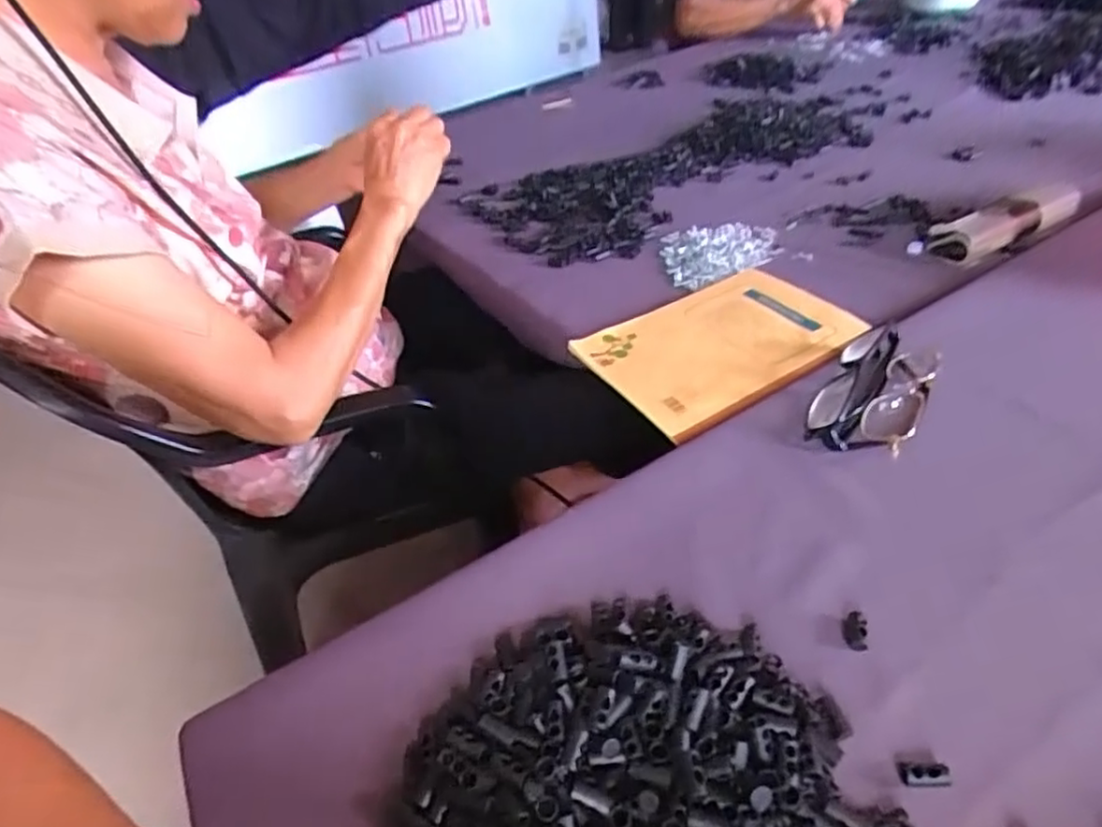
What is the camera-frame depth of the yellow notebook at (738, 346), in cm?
56.2
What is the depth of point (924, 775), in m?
0.279
